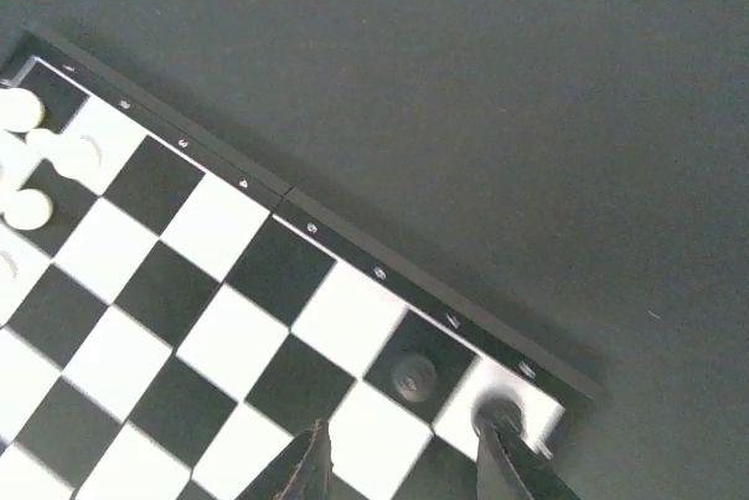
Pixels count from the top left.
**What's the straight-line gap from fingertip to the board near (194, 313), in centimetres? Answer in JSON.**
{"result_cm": 12.0}

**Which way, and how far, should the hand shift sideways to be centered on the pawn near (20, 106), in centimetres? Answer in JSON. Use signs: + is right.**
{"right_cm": -15.4}

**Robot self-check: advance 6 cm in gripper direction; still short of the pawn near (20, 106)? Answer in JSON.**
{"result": true}

